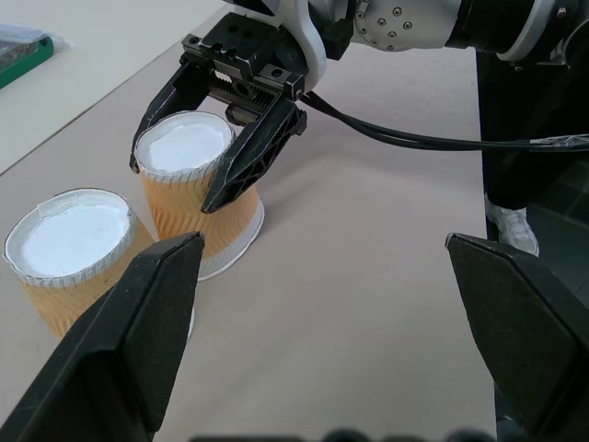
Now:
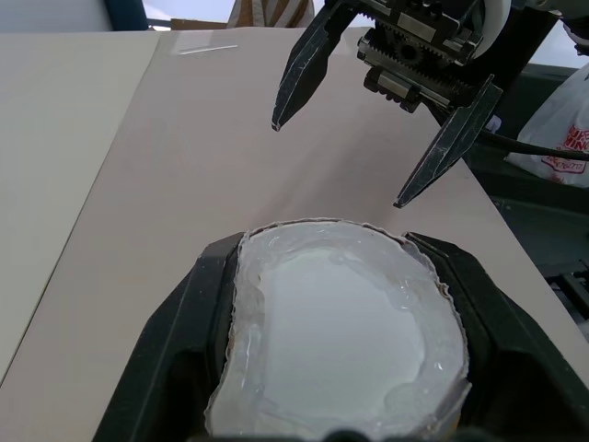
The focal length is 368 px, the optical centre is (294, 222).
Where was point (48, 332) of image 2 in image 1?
[61, 136]
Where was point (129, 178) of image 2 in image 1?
[170, 63]
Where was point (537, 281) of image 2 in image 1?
[474, 208]
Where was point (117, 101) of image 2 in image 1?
[196, 16]
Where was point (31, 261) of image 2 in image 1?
[77, 97]
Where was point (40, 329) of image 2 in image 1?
[58, 133]
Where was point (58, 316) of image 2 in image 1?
[72, 129]
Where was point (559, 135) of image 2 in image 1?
out of view
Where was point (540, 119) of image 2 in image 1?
out of view
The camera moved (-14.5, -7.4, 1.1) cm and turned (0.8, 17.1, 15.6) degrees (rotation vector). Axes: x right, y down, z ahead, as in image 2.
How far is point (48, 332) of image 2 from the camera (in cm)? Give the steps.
Same point in image 1: (61, 136)
Lens distortion: small
Corrected for the turn = (61, 136) rotated by (-0.8, -17.1, -15.6) degrees = (-155, 220)
Shift in x = -155 - 48 = -203 px
Pixels from centre = -155 - 294 = -449 px
Depth = (focal length * move right - pixels from centre * move ahead) / shift = (368 * (-14.5) - (-449) * 1.1) / (-203) = (-5336 - (-493.9)) / (-203) = -4842.1 / (-203) = 23.9 cm
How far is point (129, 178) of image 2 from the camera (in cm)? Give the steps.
Same point in image 1: (170, 63)
Lens distortion: small
Corrected for the turn = (170, 63) rotated by (-0.8, -17.1, -15.6) degrees = (-16, 103)
Shift in x = -16 - 129 = -145 px
Pixels from centre = -16 - 294 = -310 px
Depth = (focal length * move right - pixels from centre * move ahead) / shift = (368 * (-14.5) - (-310) * 1.1) / (-145) = (-5336 - (-341)) / (-145) = -4995 / (-145) = 34.4 cm
